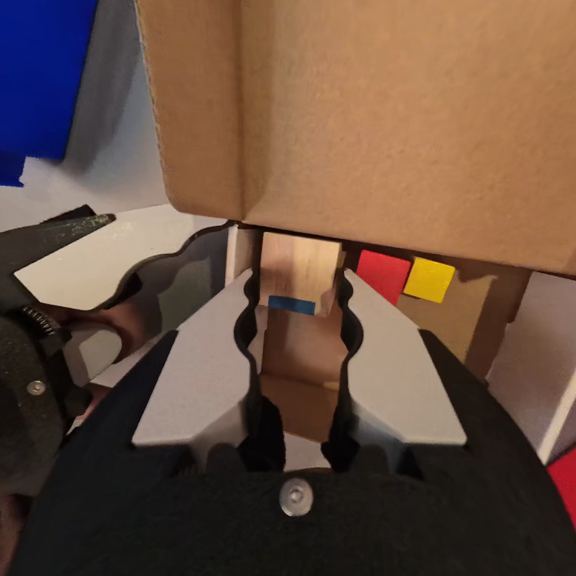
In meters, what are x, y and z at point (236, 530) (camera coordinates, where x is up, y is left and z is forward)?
(-0.039, 0.008, 0.044)

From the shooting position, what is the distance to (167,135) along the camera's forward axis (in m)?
0.09

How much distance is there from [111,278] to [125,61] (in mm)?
149

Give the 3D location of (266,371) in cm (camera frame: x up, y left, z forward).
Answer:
(-6.2, 1.5, 20.7)

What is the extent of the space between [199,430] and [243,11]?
0.410 feet

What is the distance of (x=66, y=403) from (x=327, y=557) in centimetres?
12.9

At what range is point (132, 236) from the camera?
0.397ft

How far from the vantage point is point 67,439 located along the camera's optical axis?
5.08 inches

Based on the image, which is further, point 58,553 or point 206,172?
point 206,172

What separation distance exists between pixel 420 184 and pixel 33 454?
186 mm

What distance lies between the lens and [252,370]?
78 millimetres

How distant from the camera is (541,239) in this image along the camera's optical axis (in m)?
0.10

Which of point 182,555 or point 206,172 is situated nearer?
point 182,555

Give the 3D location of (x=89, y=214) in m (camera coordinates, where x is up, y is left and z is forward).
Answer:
(0.032, 0.088, 0.133)

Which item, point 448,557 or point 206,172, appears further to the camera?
point 206,172

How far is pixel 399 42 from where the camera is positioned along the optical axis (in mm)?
89

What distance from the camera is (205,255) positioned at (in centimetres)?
20.0

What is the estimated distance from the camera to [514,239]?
0.343ft

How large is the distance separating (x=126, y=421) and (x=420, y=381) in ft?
0.24

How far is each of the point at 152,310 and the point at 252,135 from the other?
0.16 meters

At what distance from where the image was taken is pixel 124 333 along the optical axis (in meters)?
0.17
